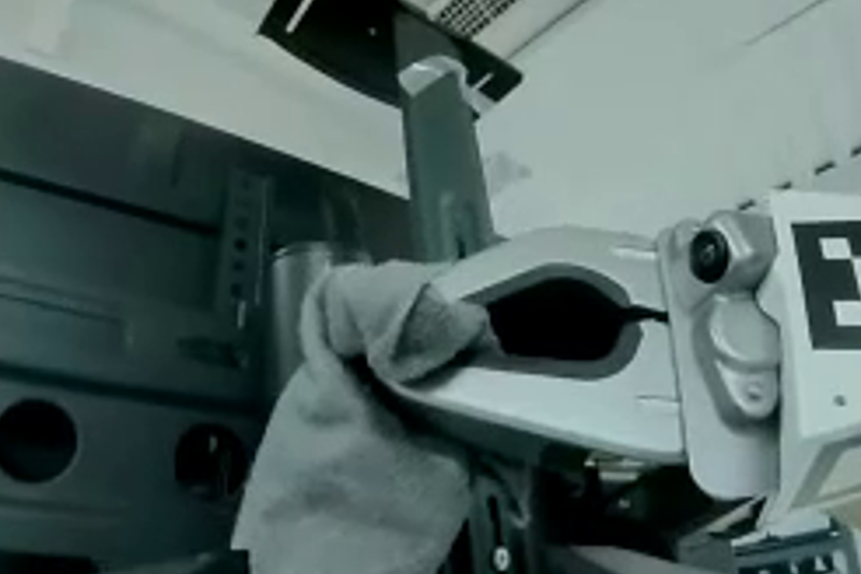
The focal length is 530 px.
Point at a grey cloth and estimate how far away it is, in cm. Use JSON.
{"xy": [355, 502], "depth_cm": 16.4}
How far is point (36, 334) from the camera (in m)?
0.177
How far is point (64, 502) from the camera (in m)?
0.159
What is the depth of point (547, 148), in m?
1.838
